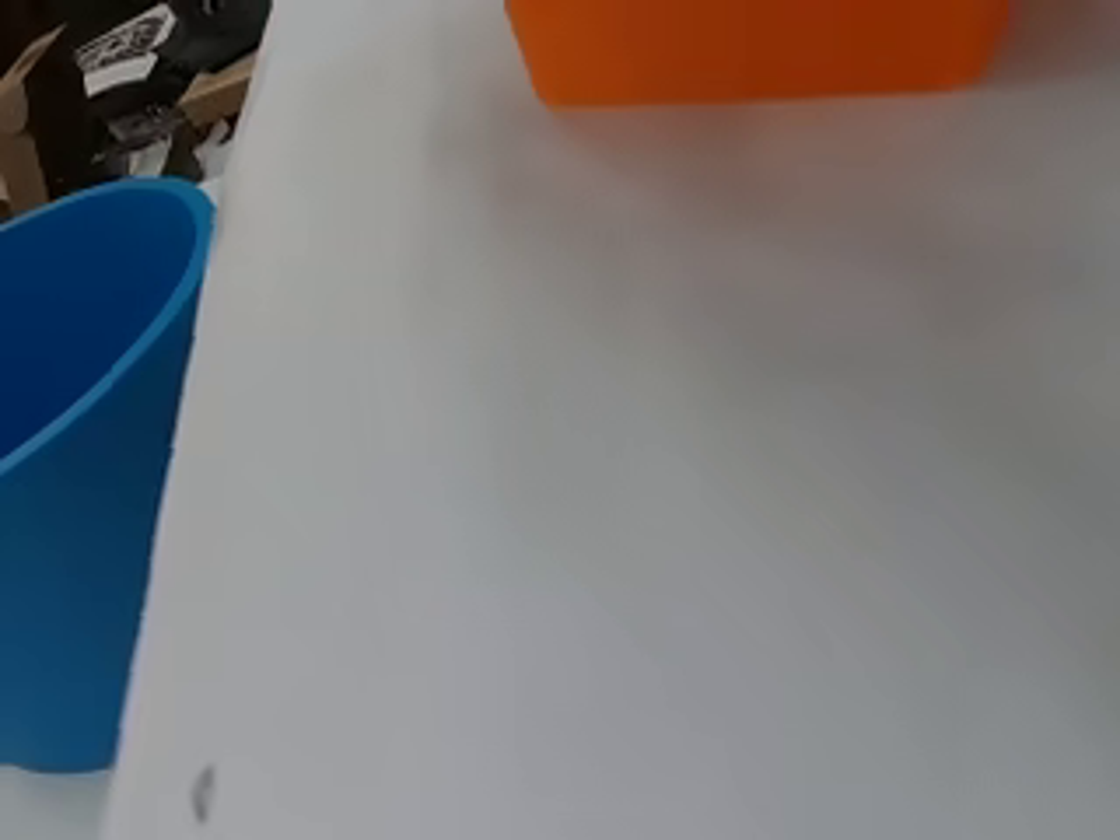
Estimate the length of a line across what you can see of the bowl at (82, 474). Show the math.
Physical size ≈ 19.0 cm
Edges: (106, 187), (106, 764)
Size in pixels = 764 − 187 = 577 px
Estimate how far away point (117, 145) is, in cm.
155.9
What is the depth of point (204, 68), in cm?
115.4
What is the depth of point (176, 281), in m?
0.387
